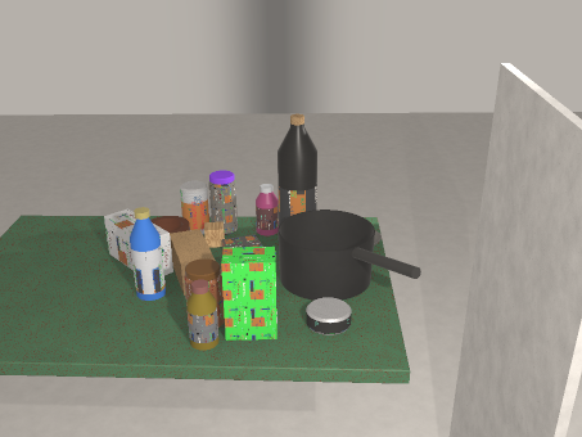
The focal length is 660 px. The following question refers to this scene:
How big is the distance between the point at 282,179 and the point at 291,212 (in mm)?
78

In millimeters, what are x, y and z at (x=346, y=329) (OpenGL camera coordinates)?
(103, -208, -1227)

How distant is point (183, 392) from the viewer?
8.069 ft

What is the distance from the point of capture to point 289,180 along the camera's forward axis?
56.94 inches

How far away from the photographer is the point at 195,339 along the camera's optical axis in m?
1.17

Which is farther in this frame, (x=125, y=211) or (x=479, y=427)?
(x=479, y=427)

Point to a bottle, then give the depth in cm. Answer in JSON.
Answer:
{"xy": [266, 211], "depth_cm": 157.6}

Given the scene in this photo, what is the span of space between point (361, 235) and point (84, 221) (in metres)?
0.73

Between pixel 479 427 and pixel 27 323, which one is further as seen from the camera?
pixel 479 427

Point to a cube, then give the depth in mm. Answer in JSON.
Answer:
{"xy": [213, 234], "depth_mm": 1533}

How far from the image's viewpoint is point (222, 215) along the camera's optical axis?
1580 millimetres

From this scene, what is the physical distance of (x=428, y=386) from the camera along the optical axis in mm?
2498

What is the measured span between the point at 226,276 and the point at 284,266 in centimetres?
22.7

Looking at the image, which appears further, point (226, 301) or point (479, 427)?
point (479, 427)

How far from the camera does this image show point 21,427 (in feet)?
7.50

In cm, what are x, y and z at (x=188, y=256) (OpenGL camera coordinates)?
(-21.3, -7.8, -135.1)

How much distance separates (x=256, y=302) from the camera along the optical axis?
1.17 m

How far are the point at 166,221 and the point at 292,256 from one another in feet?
1.35

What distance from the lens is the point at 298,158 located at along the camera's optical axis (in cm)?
142.2
